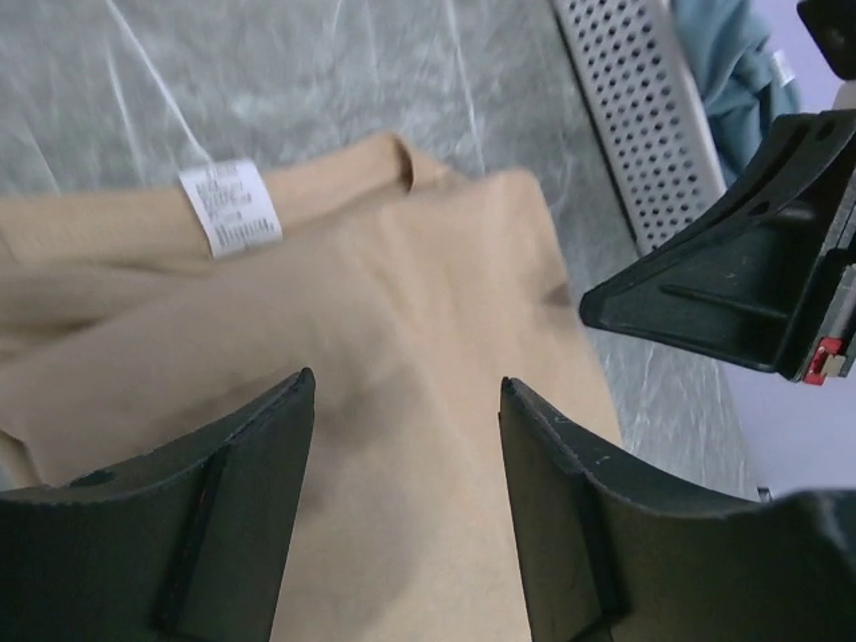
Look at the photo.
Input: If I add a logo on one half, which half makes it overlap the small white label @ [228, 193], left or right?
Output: left
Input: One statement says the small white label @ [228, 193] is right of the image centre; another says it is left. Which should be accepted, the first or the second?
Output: the second
